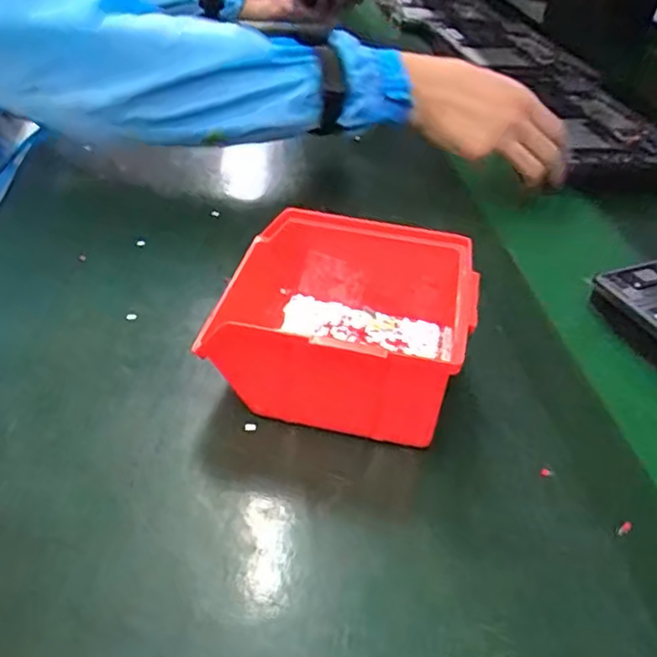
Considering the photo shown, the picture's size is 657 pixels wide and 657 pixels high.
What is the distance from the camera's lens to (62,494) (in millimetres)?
305

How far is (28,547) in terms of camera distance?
283 millimetres

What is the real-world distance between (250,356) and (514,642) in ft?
0.56

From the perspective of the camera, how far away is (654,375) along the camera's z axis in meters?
0.42

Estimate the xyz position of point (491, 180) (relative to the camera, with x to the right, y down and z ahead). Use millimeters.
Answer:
(151, -137, 598)

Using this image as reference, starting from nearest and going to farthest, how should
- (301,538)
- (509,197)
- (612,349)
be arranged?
(301,538) < (612,349) < (509,197)

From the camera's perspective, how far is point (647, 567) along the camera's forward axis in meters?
0.30

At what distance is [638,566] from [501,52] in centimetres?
79.6

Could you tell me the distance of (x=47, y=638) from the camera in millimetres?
252

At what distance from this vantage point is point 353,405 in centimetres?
32.9

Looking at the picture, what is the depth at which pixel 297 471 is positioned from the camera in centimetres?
32.9

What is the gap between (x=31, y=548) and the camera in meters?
0.28

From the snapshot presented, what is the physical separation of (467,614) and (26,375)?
262 millimetres

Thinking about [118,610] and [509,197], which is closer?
[118,610]

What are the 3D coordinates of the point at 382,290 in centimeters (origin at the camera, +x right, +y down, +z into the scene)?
(3.5, -2.5, 41.9)

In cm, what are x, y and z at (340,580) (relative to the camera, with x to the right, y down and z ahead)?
(0.5, 10.9, 28.2)

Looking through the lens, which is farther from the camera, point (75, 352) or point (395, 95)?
point (395, 95)

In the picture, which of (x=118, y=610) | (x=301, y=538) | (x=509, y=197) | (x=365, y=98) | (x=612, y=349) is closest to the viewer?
(x=118, y=610)

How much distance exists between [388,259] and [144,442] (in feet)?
0.59

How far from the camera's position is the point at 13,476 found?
1.017 feet

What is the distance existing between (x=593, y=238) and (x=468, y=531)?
1.367 ft

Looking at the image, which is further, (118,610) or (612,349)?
(612,349)

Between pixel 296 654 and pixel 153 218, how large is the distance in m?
0.38
